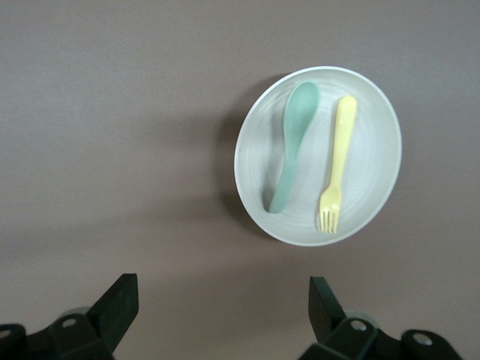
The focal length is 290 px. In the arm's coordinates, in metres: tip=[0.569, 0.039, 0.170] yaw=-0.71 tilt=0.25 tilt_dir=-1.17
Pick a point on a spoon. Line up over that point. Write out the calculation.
Spoon: pixel (302, 103)
Where the gripper would land: (199, 209)
Gap right in the image: about 0.113 m
Gap up in the image: about 0.116 m
Image right, in the arm's axes = (cos(yaw), sin(yaw)) = (cos(-0.71), sin(-0.71)) = (0.758, -0.652)
Image up, in the arm's axes = (-sin(yaw), cos(yaw)) = (0.652, 0.758)
Move = gap right * image right + gap up * image up = 0.113 * (0.758, -0.652) + 0.116 * (0.652, 0.758) = (0.161, 0.014) m
Goal = tip + move = (0.569, 0.039) + (0.161, 0.014) = (0.730, 0.053) m
Length of the move = sqrt(0.161^2 + 0.014^2) = 0.162 m
Lined up before the move (within 0.02 m)? 0.162 >= 0.02, so no
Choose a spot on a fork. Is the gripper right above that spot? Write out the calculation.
Fork: pixel (331, 199)
Where the gripper would land: (199, 209)
Gap right in the image: about 0.160 m
Gap up in the image: about 0.003 m
Image right, in the arm's axes = (cos(yaw), sin(yaw)) = (cos(-0.71), sin(-0.71)) = (0.758, -0.652)
Image up, in the arm's axes = (-sin(yaw), cos(yaw)) = (0.652, 0.758)
Move = gap right * image right + gap up * image up = 0.160 * (0.758, -0.652) + 0.003 * (0.652, 0.758) = (0.123, -0.102) m
Goal = tip + move = (0.569, 0.039) + (0.123, -0.102) = (0.692, -0.063) m
Length of the move = sqrt(0.123^2 + (-0.102)^2) = 0.160 m
Lined up (within 0.02 m)? 0.160 >= 0.02, so no
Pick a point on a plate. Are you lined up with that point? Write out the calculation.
Plate: pixel (373, 157)
Where the gripper would land: (199, 209)
Gap right in the image: about 0.217 m
Gap up in the image: about 0.050 m
Image right, in the arm's axes = (cos(yaw), sin(yaw)) = (cos(-0.71), sin(-0.71)) = (0.758, -0.652)
Image up, in the arm's axes = (-sin(yaw), cos(yaw)) = (0.652, 0.758)
Move = gap right * image right + gap up * image up = 0.217 * (0.758, -0.652) + 0.050 * (0.652, 0.758) = (0.197, -0.104) m
Goal = tip + move = (0.569, 0.039) + (0.197, -0.104) = (0.766, -0.065) m
Length of the move = sqrt(0.197^2 + (-0.104)^2) = 0.223 m
Lined up (within 0.02 m)? 0.223 >= 0.02, so no
